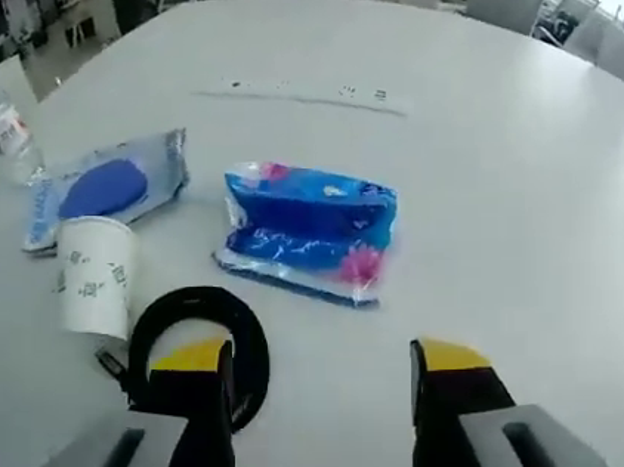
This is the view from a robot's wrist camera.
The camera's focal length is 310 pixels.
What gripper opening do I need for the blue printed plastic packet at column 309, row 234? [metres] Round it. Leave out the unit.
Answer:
0.12
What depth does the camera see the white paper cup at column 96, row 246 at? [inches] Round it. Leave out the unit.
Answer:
7
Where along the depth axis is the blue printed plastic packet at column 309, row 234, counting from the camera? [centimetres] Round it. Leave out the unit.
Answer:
23
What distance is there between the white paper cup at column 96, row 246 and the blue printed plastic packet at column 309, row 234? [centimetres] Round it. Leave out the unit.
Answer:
16
